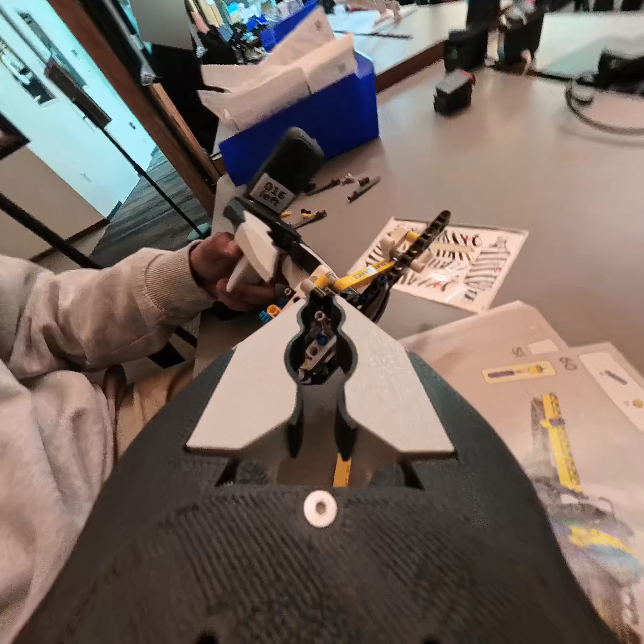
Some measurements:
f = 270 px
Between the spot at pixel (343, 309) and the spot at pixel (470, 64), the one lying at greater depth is the spot at pixel (470, 64).
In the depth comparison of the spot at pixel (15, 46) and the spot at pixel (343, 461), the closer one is the spot at pixel (343, 461).
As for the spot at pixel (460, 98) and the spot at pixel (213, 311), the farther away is the spot at pixel (460, 98).
